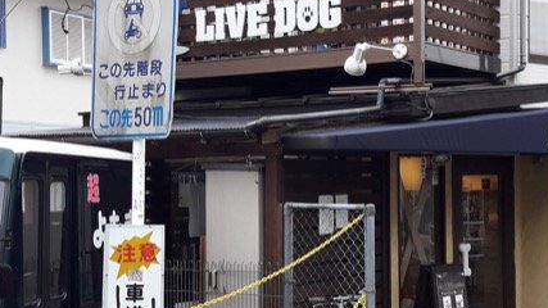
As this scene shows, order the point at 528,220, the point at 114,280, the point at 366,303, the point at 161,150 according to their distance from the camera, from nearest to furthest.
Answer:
the point at 114,280 < the point at 366,303 < the point at 161,150 < the point at 528,220

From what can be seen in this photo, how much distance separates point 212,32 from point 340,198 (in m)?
2.51

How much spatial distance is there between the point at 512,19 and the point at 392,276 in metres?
3.13

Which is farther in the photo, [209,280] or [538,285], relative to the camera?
[538,285]

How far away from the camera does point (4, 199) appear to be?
8.18m

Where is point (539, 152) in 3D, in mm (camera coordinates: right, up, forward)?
(2605, 17, 10607)

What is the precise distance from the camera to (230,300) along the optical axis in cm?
998

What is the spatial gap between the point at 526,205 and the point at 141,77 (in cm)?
717

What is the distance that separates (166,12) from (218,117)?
451 cm

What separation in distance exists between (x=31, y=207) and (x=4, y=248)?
22.3 inches

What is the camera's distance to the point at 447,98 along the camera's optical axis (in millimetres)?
10128

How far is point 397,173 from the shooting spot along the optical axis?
37.3 ft

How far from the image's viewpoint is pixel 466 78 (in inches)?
457

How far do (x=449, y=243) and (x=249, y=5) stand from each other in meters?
3.44

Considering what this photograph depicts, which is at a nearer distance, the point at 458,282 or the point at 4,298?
the point at 4,298

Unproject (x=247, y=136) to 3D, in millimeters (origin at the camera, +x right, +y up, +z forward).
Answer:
(-244, 156, 9692)

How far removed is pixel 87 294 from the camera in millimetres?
9489

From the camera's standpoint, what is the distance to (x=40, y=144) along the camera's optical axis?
8806 millimetres

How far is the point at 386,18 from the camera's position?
10.6 metres

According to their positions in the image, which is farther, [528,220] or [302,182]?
[528,220]

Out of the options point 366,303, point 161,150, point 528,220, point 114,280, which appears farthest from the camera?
point 528,220

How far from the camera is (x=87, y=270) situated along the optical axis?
9510 millimetres

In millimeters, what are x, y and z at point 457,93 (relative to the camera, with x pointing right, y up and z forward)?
(1740, 577, 10258)
